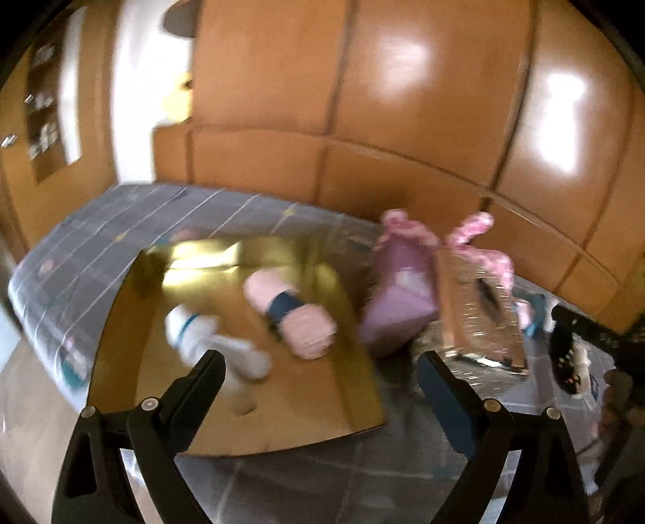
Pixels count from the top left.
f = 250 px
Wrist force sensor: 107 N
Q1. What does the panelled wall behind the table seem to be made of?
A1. It seems to be made of polished wood.

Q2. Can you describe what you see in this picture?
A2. A table with a checked grey cloth holds a shiny gold tray with rolled towels or cloths in it, beside a purple bag-like item and a clear-wrapped package with a pink ribbon, with black gripper jaws in front and a wood-panelled wall behind.

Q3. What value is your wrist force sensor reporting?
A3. 107 N

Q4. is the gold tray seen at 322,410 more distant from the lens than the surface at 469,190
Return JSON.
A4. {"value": false}

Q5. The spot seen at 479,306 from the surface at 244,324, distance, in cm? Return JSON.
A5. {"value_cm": 26.6}

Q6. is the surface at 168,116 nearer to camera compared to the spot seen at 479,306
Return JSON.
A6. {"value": false}

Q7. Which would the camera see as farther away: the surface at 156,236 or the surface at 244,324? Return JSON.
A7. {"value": "surface at 156,236"}

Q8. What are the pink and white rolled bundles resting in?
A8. They are resting in the shiny gold tray.

